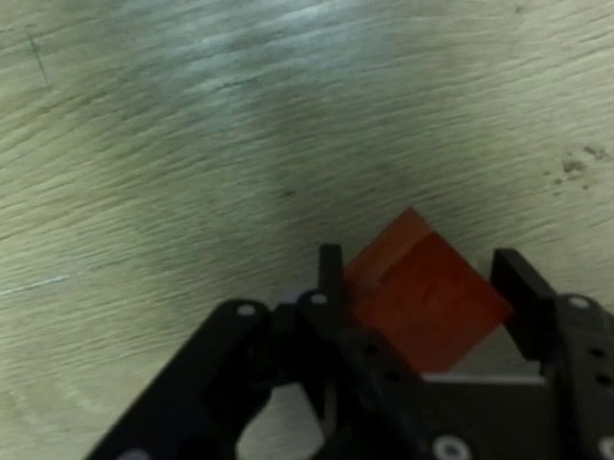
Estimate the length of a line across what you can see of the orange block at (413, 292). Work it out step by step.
Physical span ~ 4.9 cm
Edge pixels: (367, 246), (471, 349)
Apparent span = sqrt((471 - 367)**2 + (349 - 246)**2) = 146 px
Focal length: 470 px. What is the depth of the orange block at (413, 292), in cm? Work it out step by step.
Distance = focal length * physical span / apparent span = 470 * 4.9 / 146 = 15.8 cm
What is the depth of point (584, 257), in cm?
19.4
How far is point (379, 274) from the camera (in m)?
0.150
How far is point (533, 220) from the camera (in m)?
0.189
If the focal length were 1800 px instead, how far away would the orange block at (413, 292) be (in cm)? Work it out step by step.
Distance = focal length * physical span / apparent span = 1800 * 4.9 / 146 = 60.4 cm
